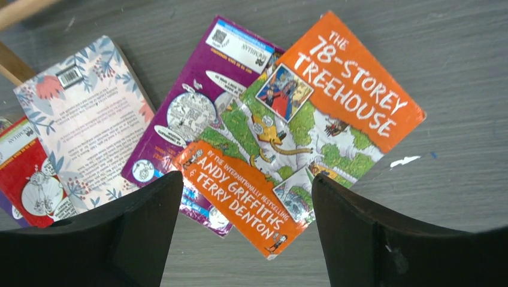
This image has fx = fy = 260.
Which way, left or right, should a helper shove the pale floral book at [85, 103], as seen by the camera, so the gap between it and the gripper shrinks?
right
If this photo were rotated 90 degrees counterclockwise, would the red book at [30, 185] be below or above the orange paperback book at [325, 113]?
below
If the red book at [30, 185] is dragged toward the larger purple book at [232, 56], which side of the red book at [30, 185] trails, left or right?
left
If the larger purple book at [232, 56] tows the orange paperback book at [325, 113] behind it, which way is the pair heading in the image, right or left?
left
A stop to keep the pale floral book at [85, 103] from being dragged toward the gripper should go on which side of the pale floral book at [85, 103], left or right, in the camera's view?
right
